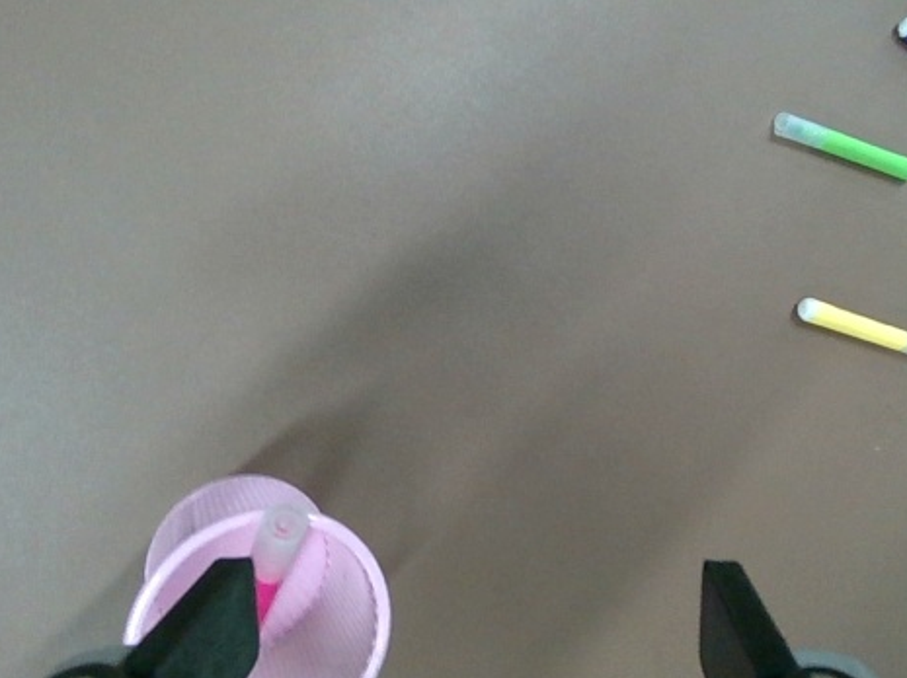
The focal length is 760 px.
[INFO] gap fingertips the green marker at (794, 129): 426 millimetres.
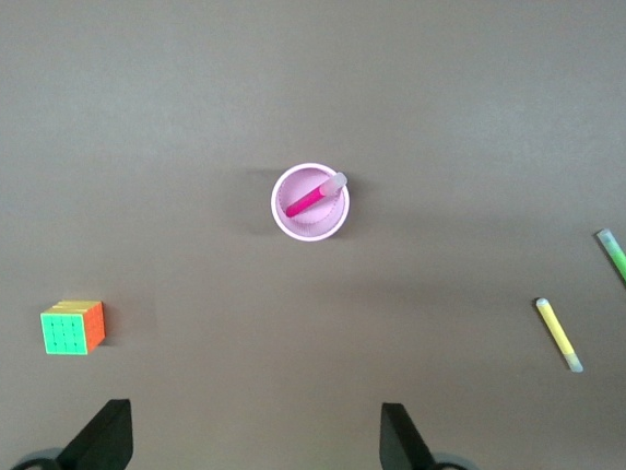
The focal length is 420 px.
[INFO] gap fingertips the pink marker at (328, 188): 359 millimetres.
